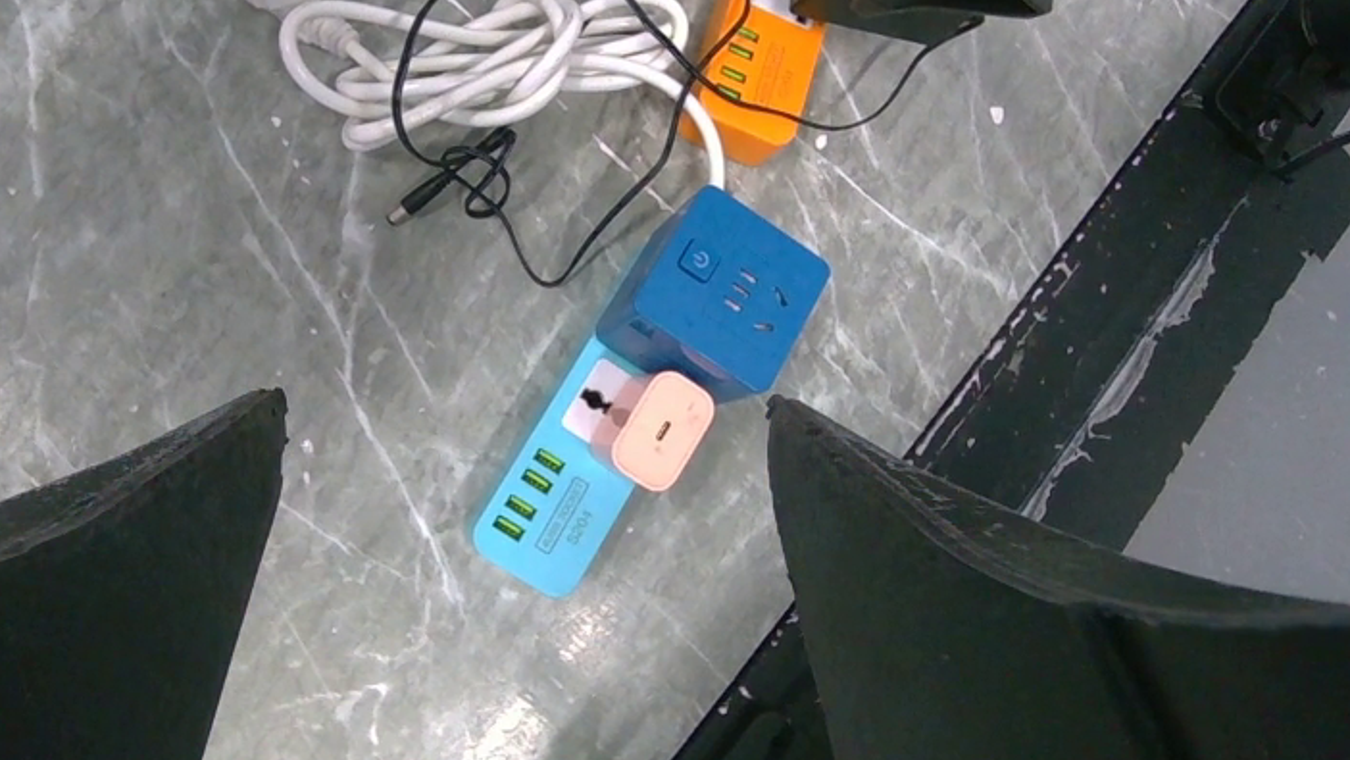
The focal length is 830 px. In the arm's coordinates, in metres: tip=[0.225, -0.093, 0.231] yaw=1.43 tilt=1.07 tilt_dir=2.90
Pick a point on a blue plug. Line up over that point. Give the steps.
Blue plug: pixel (704, 318)
Where the gripper would land: (456, 440)
Offset right in the picture ≈ 0.082 m
Offset up in the picture ≈ 0.043 m
Picture right, in the arm's axes = (cos(yaw), sin(yaw)) = (cos(1.43), sin(1.43)) = (0.140, 0.990)
Picture up, in the arm's axes = (-sin(yaw), cos(yaw)) = (-0.990, 0.140)
Move = offset right × picture right + offset up × picture up = 0.082 × (0.140, 0.990) + 0.043 × (-0.990, 0.140) = (-0.031, 0.087) m
Target = tip + move = (0.225, -0.093) + (-0.031, 0.087) = (0.194, -0.006) m
Distance to move = √((-0.031)² + 0.087²) = 0.092 m
Already lined up (within 0.02 m)? 0.092 ≥ 0.02, so no
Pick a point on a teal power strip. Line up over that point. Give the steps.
Teal power strip: pixel (562, 491)
Where the gripper would land: (456, 440)
Offset right in the picture ≈ 0.042 m
Offset up in the picture ≈ -0.020 m
Picture right, in the arm's axes = (cos(yaw), sin(yaw)) = (cos(1.43), sin(1.43)) = (0.140, 0.990)
Picture up, in the arm's axes = (-sin(yaw), cos(yaw)) = (-0.990, 0.140)
Move = offset right × picture right + offset up × picture up = 0.042 × (0.140, 0.990) + (-0.020) × (-0.990, 0.140) = (0.026, 0.039) m
Target = tip + move = (0.225, -0.093) + (0.026, 0.039) = (0.251, -0.054) m
Distance to move = √(0.026² + 0.039²) = 0.047 m
Already lined up (within 0.02 m)? 0.047 ≥ 0.02, so no
